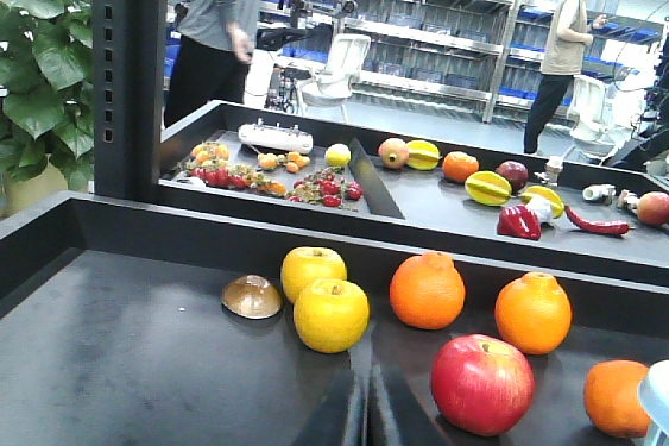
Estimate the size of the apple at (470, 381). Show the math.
Real size ≈ 9.5 cm
Opposite edges: (431, 368), (530, 401)
Size in pixels = √((530 - 431)² + (401 - 368)²) = 104 px
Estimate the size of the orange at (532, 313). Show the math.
Real size ≈ 9.5 cm
Opposite edges: (516, 280), (551, 350)
Size in pixels = √((551 - 516)² + (350 - 280)²) = 78 px
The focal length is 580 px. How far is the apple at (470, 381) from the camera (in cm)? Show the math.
Distance = focal length × real size / size in pixels = 580 × 9.5 / 104 = 53.0 cm
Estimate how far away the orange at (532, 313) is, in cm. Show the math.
Distance = focal length × real size / size in pixels = 580 × 9.5 / 78 = 70.6 cm
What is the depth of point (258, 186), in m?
1.15
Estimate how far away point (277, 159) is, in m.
1.33
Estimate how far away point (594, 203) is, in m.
1.51
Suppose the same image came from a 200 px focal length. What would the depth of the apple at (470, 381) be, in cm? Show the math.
Distance = focal length × real size / size in pixels = 200 × 9.5 / 104 = 18.3 cm
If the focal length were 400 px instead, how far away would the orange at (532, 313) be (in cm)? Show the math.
Distance = focal length × real size / size in pixels = 400 × 9.5 / 78 = 48.7 cm
